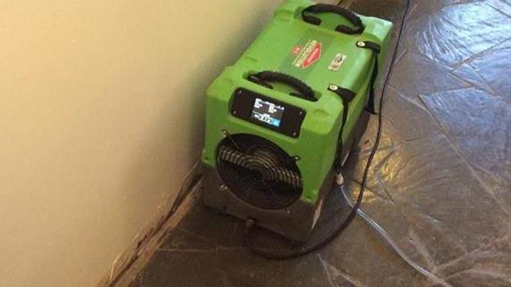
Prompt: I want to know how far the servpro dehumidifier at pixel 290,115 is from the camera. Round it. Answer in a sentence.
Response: From the lens, the servpro dehumidifier at pixel 290,115 is about 228 cm away.

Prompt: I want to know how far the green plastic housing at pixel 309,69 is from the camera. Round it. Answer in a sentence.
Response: From the lens, the green plastic housing at pixel 309,69 is about 242 cm away.

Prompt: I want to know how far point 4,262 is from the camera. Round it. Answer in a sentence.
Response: From the lens, point 4,262 is about 203 cm away.

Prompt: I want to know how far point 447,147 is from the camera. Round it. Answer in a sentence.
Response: From the lens, point 447,147 is about 286 cm away.

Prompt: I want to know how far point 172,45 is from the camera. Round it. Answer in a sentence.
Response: From the lens, point 172,45 is about 231 cm away.

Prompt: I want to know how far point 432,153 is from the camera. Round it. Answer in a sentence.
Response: From the lens, point 432,153 is about 284 cm away.

